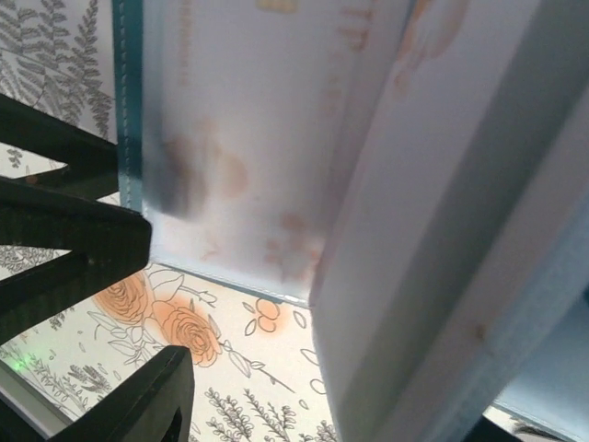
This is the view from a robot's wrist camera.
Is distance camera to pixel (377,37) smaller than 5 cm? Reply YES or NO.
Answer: NO
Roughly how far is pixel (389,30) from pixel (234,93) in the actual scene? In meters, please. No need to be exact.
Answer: 0.04 m
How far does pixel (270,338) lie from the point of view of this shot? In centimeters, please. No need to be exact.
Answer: 14 cm
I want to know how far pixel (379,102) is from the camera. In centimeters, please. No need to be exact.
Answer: 9 cm
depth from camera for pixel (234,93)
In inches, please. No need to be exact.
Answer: 4 in
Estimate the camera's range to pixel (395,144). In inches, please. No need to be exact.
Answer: 3 in
